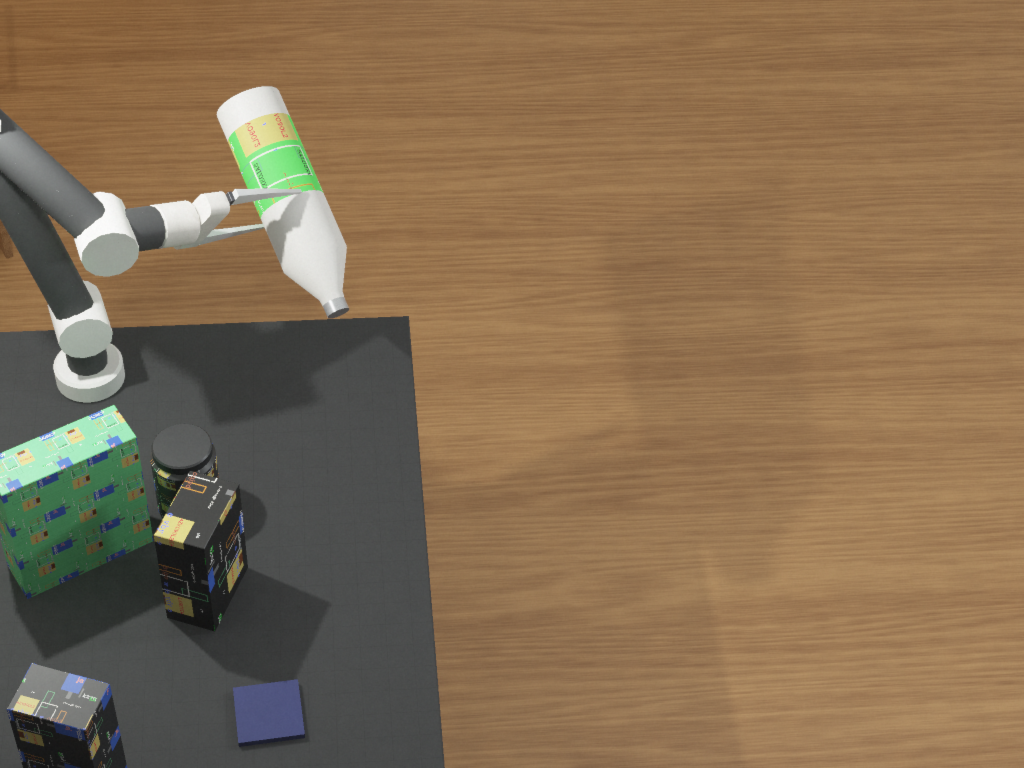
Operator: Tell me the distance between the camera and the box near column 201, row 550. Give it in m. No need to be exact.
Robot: around 2.2 m
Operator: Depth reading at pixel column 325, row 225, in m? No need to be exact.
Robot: around 2.4 m
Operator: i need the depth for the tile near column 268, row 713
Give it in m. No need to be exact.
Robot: around 2.2 m
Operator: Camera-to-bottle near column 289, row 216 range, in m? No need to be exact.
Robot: around 2.4 m
